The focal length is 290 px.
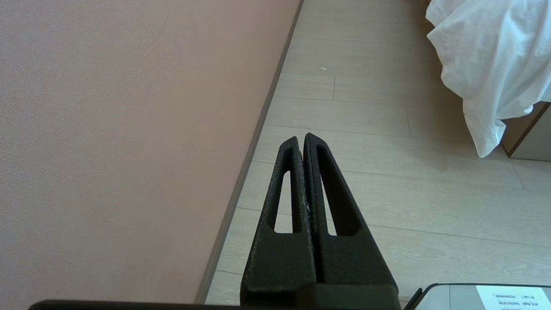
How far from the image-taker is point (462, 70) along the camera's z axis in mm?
763

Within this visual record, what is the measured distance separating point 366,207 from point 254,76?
548mm

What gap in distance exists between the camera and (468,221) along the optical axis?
818mm

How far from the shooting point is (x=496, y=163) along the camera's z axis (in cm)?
96.1

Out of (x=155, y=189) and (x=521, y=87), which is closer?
(x=155, y=189)

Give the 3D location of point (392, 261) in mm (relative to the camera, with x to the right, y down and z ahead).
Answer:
(302, 275, 748)

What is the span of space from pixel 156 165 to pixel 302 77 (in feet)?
3.456

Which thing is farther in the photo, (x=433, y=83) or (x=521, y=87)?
(x=433, y=83)

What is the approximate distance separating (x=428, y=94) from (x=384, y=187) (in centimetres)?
57.4

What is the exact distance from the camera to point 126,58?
0.358 meters

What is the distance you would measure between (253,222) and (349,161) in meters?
0.391

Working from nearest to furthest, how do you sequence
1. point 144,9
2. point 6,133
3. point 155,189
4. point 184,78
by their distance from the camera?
point 6,133 → point 144,9 → point 155,189 → point 184,78

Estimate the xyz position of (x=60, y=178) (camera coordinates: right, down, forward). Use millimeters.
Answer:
(-208, 23, 282)

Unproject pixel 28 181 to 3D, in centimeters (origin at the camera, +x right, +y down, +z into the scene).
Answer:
(-21.3, 2.3, 25.1)

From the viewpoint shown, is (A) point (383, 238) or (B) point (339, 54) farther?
(B) point (339, 54)

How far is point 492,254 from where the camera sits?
0.748 meters

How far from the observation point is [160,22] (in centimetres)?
41.8

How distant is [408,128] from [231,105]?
0.704 metres

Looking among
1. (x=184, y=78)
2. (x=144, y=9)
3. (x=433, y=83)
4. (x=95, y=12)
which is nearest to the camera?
(x=95, y=12)

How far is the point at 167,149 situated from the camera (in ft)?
1.554

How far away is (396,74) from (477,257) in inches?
35.15

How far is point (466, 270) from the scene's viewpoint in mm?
721

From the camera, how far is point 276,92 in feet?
4.281
